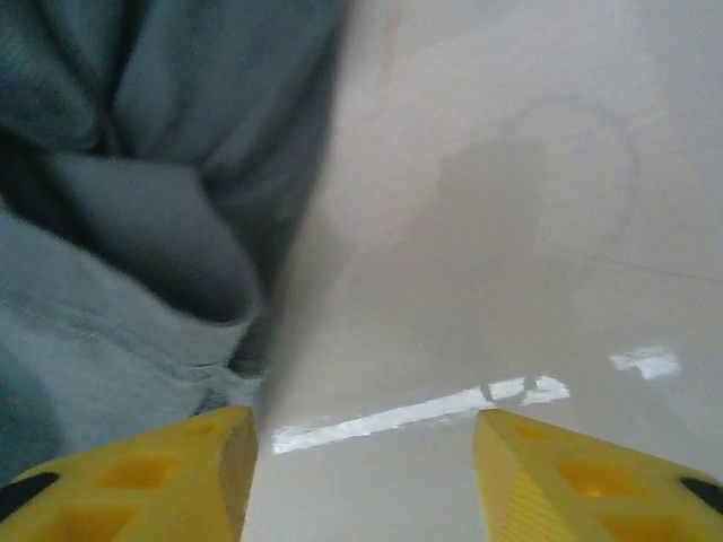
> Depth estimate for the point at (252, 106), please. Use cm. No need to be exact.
Estimated at 14 centimetres.
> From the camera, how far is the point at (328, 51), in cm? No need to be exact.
Approximately 13 centimetres.
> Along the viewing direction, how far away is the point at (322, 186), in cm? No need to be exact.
14 centimetres.
